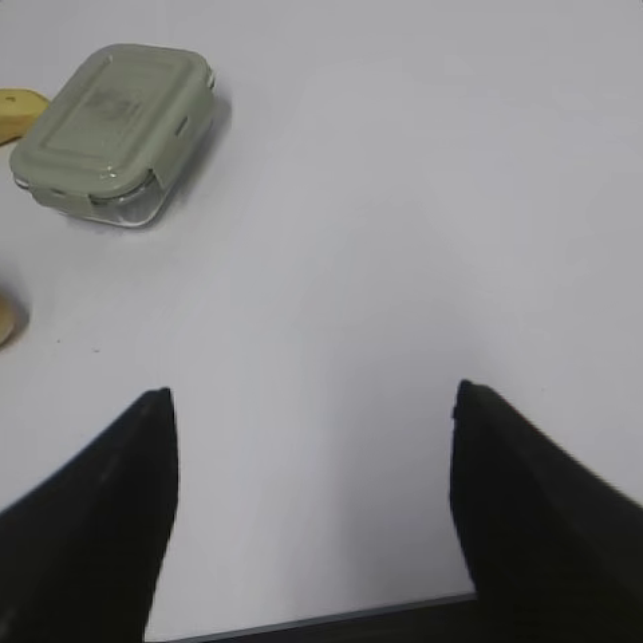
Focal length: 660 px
Question: In this image, how far are the gripper's fingertips from the lunch box at (114, 130) in mm? Return JSON.
Answer: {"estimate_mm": 361}

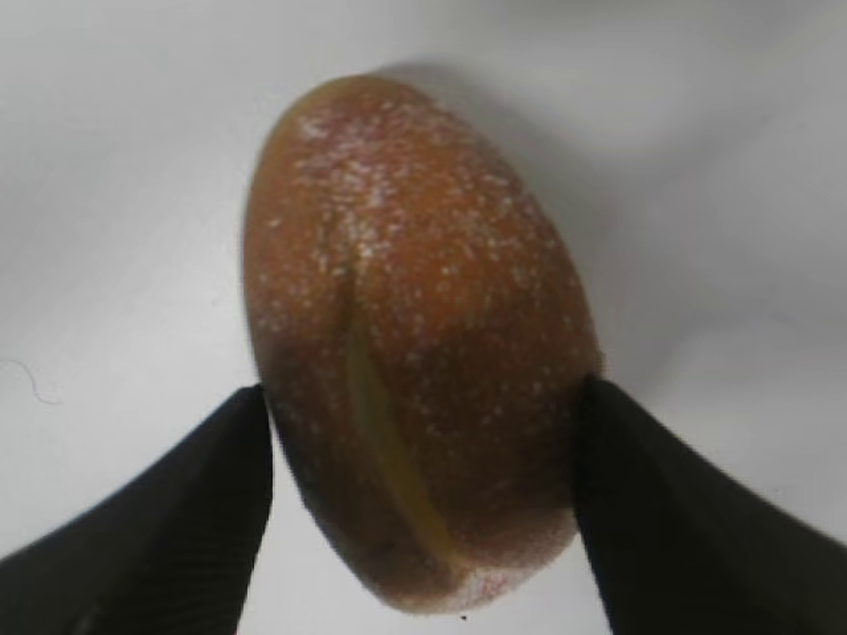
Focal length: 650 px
Question: In this image, how far are the gripper's fingertips from the bread at (418, 330) in mm? Return JSON.
Answer: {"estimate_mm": 26}

